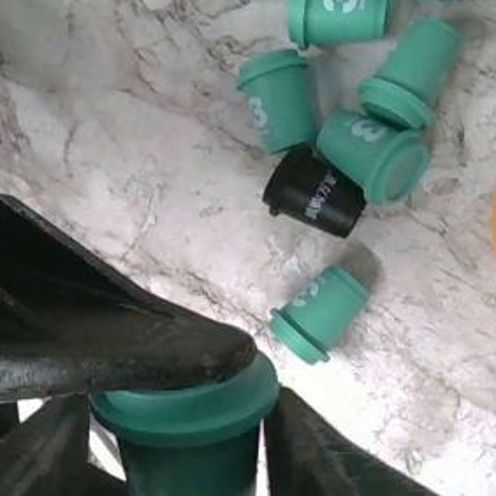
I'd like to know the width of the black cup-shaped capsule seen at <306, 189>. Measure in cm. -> 2.8 cm
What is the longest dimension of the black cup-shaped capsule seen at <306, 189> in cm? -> 4.4 cm
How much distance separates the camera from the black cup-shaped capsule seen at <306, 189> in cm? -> 31.6 cm
